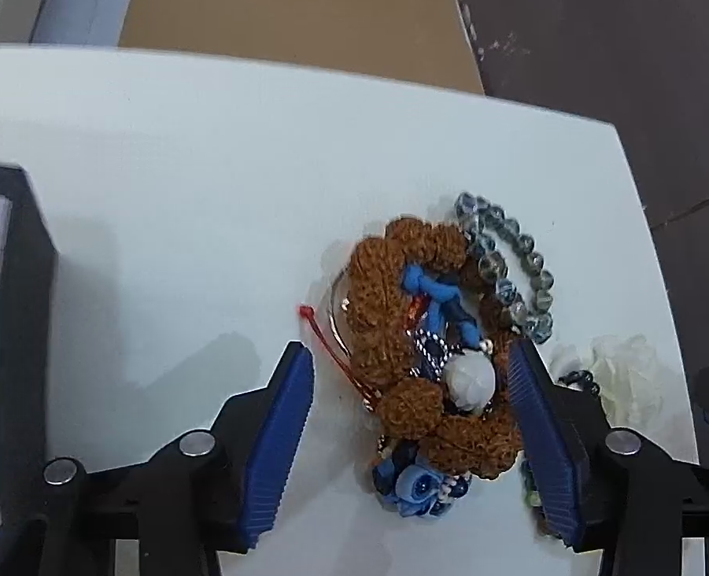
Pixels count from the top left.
The distance between the lens and the surface at (532, 142) is 24 cm.
The z-distance from the camera to the surface at (340, 227) is 18 cm.
The real-world distance between the surface at (340, 227) and the surface at (532, 142) is approximately 13 cm.
